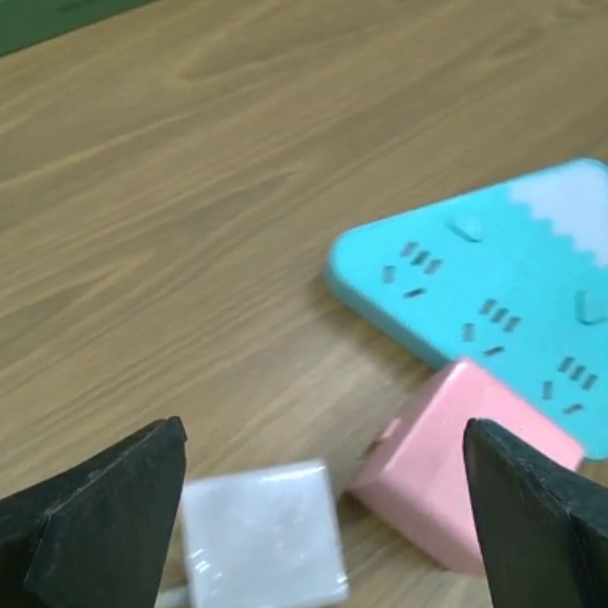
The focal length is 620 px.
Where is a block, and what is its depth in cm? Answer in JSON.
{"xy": [261, 534], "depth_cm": 22.6}
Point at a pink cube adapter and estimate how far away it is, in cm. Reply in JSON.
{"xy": [412, 478], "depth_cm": 21.1}
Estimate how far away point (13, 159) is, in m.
0.28
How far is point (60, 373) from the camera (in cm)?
25.5
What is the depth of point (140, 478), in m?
0.12
